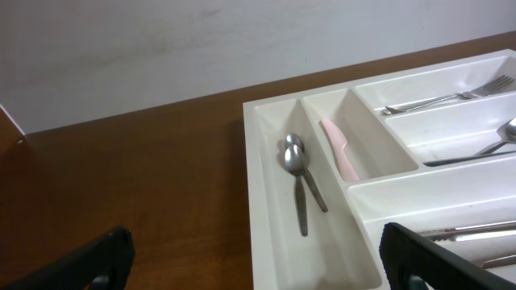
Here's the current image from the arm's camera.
what's the side-to-side gap from the fingers to the pink knife at 337,139
No need to be exact. Answer in a sentence.
That's 115 millimeters to the right.

does the gripper need to shift left to line up with the metal spoon at 498,145
(Y/N)
N

How much does the wrist need to advance for the fingertips to be even with the metal spoon at 498,145? No need to be exact. Tell me briefly.
The metal spoon at 498,145: 218 millimeters.

From where this photo was taken, how far away is the pink knife at 337,139? No need to be exact. Answer in a sentence.
The camera is 386 millimeters from the pink knife at 337,139.

